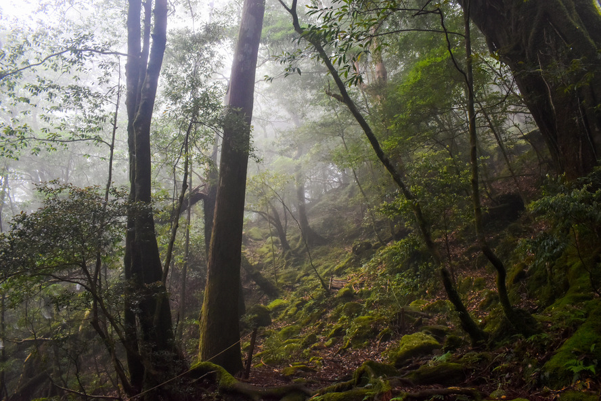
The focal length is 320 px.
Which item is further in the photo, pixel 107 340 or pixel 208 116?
pixel 208 116

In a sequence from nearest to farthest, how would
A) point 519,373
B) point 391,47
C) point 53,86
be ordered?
point 519,373 → point 53,86 → point 391,47

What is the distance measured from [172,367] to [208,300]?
1.37 m

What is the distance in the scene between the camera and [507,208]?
346 inches

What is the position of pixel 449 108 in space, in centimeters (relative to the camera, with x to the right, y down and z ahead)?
(399, -247, 869)

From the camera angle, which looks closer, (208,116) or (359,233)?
(208,116)

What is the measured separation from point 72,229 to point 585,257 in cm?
709

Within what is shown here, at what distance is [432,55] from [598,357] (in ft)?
25.5

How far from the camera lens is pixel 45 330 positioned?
36.1 ft

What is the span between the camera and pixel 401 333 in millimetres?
6609

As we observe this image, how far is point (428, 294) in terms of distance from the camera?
789 cm

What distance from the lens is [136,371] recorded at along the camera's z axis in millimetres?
5520

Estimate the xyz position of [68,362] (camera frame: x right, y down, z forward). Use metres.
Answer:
(-6.93, 4.81, 9.68)

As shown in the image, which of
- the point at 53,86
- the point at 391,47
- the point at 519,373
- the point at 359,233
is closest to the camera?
the point at 519,373

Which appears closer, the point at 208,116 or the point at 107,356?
the point at 208,116

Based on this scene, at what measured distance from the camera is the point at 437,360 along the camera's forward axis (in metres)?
4.27

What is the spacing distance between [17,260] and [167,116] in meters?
6.46

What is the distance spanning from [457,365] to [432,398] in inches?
32.4

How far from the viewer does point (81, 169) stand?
22.0 m

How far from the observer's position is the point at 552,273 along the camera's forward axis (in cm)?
493

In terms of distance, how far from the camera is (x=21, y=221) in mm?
4430

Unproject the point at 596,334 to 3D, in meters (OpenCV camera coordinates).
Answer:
(2.72, 1.23, 2.98)

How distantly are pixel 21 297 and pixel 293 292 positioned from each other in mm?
8729
